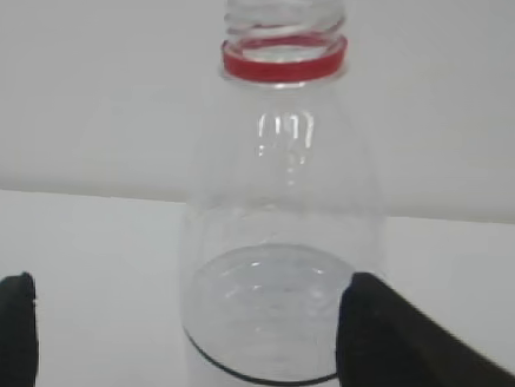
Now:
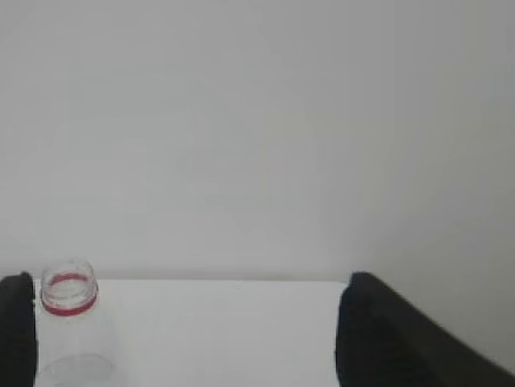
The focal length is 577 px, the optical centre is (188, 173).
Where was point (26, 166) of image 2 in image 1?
[198, 41]
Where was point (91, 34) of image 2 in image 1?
out of view
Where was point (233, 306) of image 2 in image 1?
[504, 255]
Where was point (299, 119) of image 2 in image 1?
out of view
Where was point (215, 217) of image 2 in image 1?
[472, 119]
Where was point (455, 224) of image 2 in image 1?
out of view
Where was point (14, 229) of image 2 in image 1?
[180, 136]
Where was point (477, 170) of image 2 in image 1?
out of view
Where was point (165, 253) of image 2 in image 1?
[387, 177]
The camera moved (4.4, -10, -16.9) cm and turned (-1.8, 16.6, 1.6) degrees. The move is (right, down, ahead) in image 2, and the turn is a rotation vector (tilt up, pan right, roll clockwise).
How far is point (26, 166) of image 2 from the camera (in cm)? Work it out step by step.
Match in image 1: (198, 41)
Lens distortion: small
Corrected for the turn = (198, 41) rotated by (1.8, -16.6, -1.6) degrees = (22, 18)
Shift in y = 18 − 166 = -148 px
Pixels from centre = 18 − 173 = -155 px
Depth = (focal length × move down − pixels from centre × move ahead) ÷ shift = (577 × (-10) − (-155) × (-16.9)) ÷ (-148) = (-5770 − 2619.5) ÷ (-148) = -8389.5 ÷ (-148) = 56.7 cm
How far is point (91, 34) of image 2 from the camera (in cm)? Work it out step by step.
Match in image 1: out of view, so can't triangulate
Depth by eye ≈ 50.3 cm
